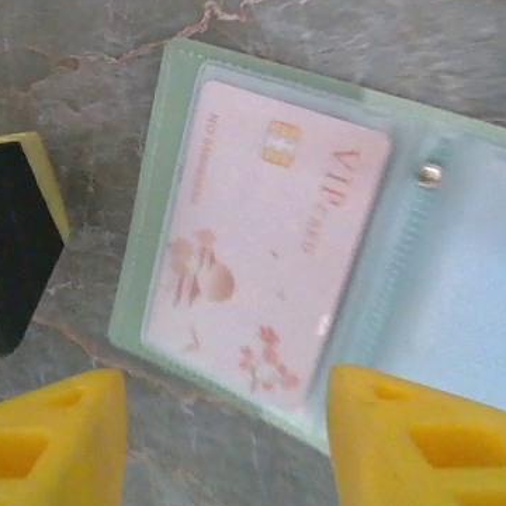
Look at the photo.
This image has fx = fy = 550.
Q: If the gripper were lined up over the credit cards at pixel [273, 246] but meant to reach the snap stud at pixel [427, 174], which way should it shift in the image, right or left?
A: right
Q: Would the claim 'the snap stud at pixel [427, 174] sits to the left of the credit cards at pixel [273, 246] from the camera's view' be accurate?
A: no
